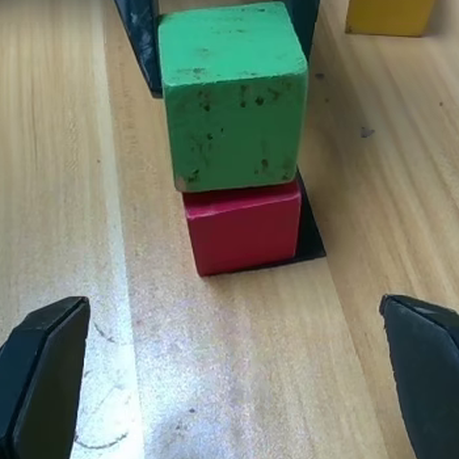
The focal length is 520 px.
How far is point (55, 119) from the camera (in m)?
0.26
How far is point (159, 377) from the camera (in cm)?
18.7
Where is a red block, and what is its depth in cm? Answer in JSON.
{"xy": [243, 227], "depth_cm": 18.0}
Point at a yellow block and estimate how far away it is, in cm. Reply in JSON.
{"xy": [391, 3], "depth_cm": 24.4}
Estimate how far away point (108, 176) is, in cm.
23.5
